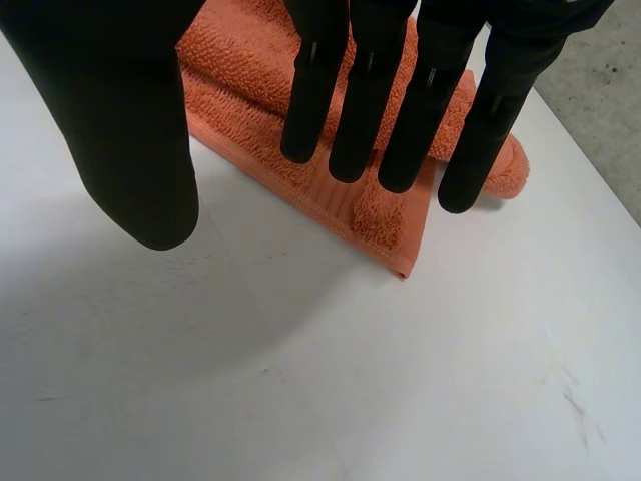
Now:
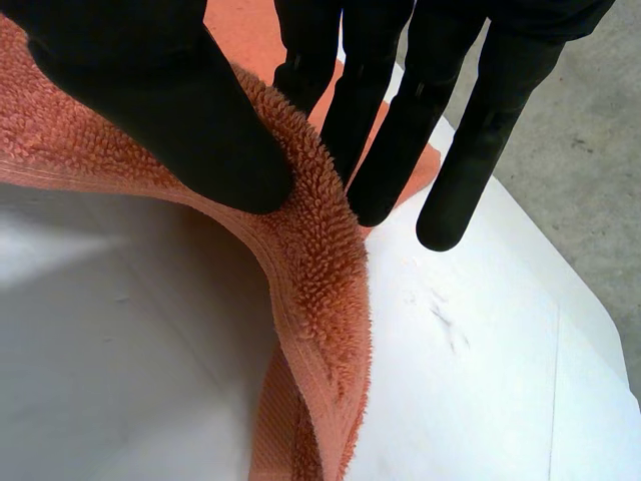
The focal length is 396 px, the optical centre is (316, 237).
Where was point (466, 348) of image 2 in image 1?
[601, 444]
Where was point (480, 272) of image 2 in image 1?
[616, 344]
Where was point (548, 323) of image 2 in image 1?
out of view
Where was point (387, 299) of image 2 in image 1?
[516, 378]
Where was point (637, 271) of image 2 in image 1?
out of view
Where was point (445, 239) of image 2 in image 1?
moved
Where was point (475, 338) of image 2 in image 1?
[611, 431]
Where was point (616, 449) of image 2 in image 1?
out of view
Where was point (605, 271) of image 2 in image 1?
out of view
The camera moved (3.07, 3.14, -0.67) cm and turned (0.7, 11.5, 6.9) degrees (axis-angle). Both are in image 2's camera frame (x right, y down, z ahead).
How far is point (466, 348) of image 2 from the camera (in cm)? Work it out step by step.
In image 1: (601, 444)
Lens distortion: small
With the camera's turn undone = (601, 444) rotated by (-0.7, -11.5, -6.9) degrees = (515, 398)
Shift in y = 398 - 348 = 50 px
Pixels from centre = 398 - 237 = 161 px
Depth = (focal length * move down - pixels from centre * move ahead) / shift = (396 * 3.14 - 161 * (-0.67)) / 50 = (1243.44 - (-107.87)) / 50 = 1351.31 / 50 = 27.0 cm
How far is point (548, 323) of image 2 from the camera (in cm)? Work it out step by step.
In image 1: out of view, so can't triangulate
Depth ~ 38.0 cm
